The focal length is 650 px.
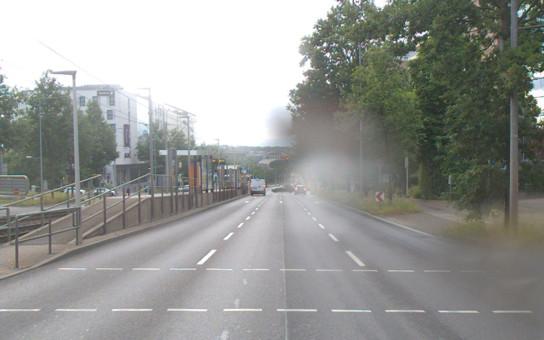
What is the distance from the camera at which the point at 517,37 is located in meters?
15.4

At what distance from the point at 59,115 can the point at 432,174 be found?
153 ft

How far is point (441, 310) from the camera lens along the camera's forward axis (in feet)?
27.0

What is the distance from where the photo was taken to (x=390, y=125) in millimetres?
37049

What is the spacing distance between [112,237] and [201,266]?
6132mm

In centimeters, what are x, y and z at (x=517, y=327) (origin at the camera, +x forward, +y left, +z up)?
(723, -279, -171)

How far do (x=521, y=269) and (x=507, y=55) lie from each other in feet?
17.6

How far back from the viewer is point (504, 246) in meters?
14.9

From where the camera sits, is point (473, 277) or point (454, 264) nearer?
point (473, 277)

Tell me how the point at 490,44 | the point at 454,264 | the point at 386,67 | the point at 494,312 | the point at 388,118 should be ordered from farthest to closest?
1. the point at 386,67
2. the point at 388,118
3. the point at 490,44
4. the point at 454,264
5. the point at 494,312

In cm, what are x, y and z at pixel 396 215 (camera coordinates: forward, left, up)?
(3376, -655, -227)

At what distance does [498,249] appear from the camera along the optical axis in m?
15.0

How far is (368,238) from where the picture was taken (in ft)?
64.6

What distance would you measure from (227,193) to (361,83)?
2146cm

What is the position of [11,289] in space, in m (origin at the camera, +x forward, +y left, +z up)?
(9.91, 3.94, -1.73)

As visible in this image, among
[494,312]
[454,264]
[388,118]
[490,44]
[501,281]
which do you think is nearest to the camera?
[494,312]

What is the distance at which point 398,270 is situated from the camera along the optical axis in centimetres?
1215

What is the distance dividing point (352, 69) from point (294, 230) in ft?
82.8

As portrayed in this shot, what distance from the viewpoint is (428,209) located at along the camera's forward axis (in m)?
38.6

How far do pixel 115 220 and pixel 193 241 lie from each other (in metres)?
3.37

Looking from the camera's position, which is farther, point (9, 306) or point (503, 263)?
point (503, 263)

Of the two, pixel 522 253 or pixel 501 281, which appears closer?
pixel 501 281

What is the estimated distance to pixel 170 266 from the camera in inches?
506
